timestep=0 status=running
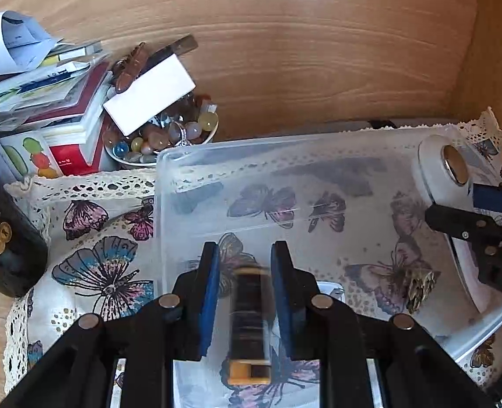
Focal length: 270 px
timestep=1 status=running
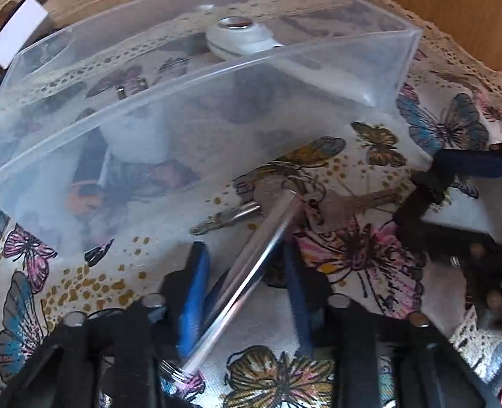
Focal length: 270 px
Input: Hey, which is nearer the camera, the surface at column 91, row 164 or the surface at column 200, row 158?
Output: surface at column 91, row 164
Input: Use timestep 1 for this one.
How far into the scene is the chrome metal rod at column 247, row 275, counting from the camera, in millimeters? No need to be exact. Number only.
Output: 111
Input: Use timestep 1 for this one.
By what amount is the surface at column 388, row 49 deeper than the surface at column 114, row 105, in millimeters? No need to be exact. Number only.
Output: 51
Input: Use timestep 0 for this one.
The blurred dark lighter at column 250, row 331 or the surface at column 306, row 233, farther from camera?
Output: surface at column 306, row 233
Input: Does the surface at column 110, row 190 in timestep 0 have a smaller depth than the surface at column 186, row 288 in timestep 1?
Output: No
